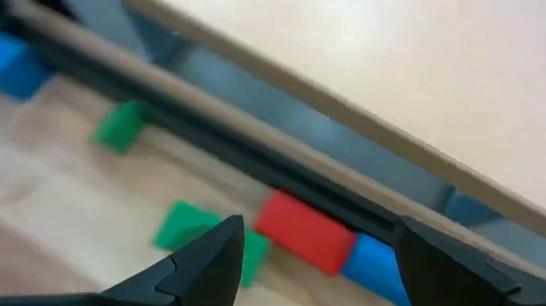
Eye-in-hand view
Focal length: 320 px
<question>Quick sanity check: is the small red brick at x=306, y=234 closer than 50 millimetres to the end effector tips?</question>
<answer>No</answer>
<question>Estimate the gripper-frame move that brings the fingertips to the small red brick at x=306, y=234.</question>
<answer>Left 5 millimetres / down 51 millimetres / forward 85 millimetres</answer>
